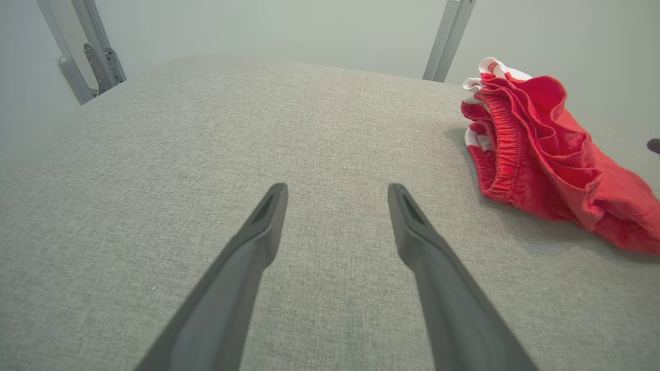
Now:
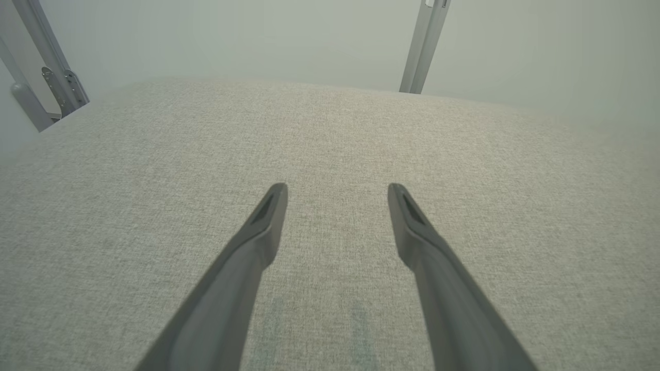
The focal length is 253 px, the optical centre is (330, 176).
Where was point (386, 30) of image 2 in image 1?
[414, 18]
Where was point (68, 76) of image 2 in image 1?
[108, 53]
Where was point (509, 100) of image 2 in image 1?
hidden
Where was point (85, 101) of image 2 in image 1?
[122, 78]
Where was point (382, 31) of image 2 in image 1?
[410, 18]
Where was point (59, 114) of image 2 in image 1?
[97, 90]
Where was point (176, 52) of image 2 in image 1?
[211, 33]
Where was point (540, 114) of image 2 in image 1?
hidden
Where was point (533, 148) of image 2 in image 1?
hidden
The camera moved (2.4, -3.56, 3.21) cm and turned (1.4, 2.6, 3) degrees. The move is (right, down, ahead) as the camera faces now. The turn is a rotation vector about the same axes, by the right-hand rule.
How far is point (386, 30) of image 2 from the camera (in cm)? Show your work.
Match in image 1: (414, 18)
Lens distortion: small
With the camera's turn undone = (414, 18) rotated by (-1.4, -2.6, -3) degrees = (392, 25)
Parallax in x = 392 - 386 = 6 px, too small to triangulate
Estimated depth ≈ 63.0 cm
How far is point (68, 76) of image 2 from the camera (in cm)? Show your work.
Match in image 1: (108, 53)
Lens distortion: too large to triangulate
Estimated depth ≈ 71.3 cm
